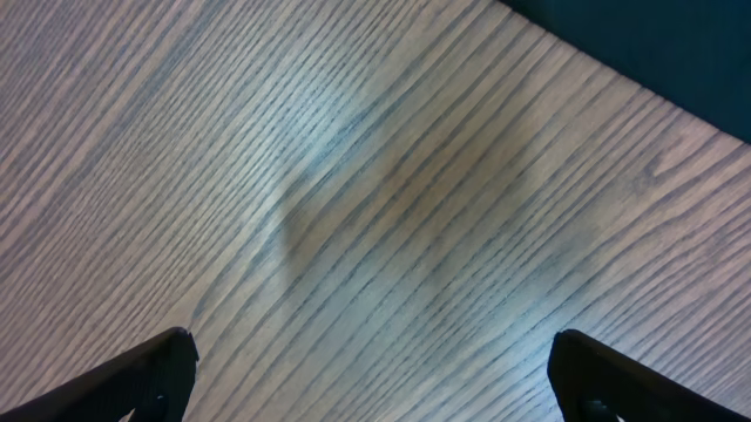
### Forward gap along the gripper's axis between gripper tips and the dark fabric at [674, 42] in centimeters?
around 11.4 centimetres

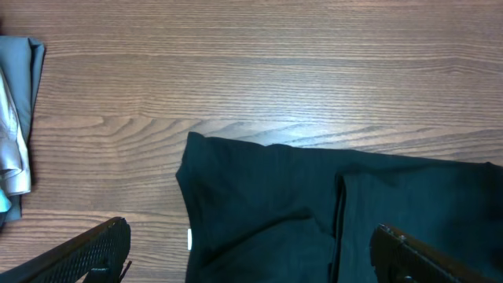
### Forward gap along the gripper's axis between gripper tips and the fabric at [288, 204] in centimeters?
around 18.3 centimetres

